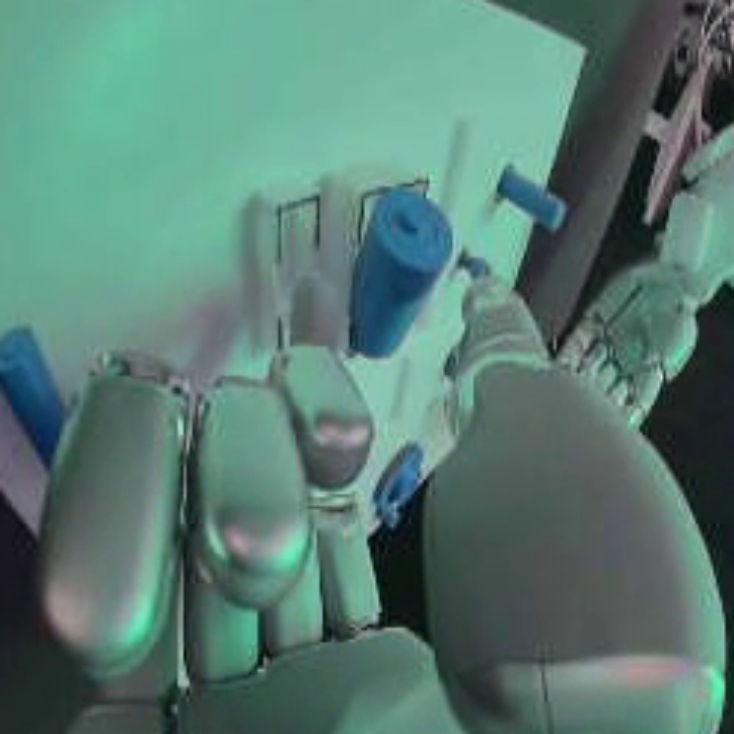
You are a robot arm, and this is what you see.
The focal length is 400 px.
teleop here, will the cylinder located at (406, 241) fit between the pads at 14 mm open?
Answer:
nope
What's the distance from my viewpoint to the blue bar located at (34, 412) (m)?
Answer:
approx. 0.084 m
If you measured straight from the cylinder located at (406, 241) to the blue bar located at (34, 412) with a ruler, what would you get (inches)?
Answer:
approx. 5.1 in
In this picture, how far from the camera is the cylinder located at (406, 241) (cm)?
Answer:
approx. 14.5 cm
